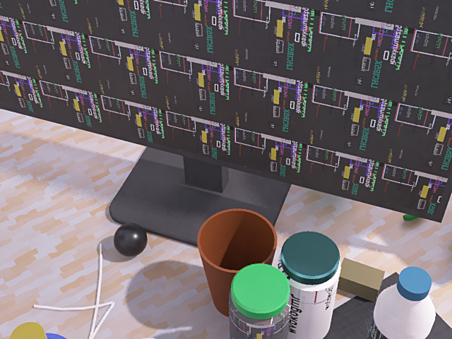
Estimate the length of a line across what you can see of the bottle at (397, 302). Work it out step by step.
Physical span ≈ 5.2 cm
Opposite edges: (376, 302), (431, 302)
Span in the image = 431 − 376 = 55 px
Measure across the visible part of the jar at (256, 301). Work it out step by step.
Physical span ≈ 6.2 cm
Opposite edges: (229, 301), (291, 301)
Span in the image = 291 − 229 = 62 px
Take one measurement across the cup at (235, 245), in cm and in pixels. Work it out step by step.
Physical span ≈ 9.4 cm
Opposite edges: (207, 281), (261, 215)
Span in the image = √((261 − 207)² + (281 − 215)²) = 85 px
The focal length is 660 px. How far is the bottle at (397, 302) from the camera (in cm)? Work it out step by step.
Distance = focal length × physical span / span in the image = 660 × 5.2 / 55 = 62.4 cm
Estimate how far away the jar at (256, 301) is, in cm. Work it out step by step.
Distance = focal length × physical span / span in the image = 660 × 6.2 / 62 = 66.0 cm
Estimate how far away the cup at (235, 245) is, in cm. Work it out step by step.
Distance = focal length × physical span / span in the image = 660 × 9.4 / 85 = 73.0 cm
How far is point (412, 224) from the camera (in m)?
0.878
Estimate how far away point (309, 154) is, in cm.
78.2
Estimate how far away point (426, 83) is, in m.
0.656
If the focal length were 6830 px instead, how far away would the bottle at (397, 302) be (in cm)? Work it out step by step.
Distance = focal length × physical span / span in the image = 6830 × 5.2 / 55 = 645.7 cm
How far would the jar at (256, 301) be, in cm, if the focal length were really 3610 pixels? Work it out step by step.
Distance = focal length × physical span / span in the image = 3610 × 6.2 / 62 = 361.0 cm
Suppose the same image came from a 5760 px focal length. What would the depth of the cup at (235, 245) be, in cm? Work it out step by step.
Distance = focal length × physical span / span in the image = 5760 × 9.4 / 85 = 637.0 cm
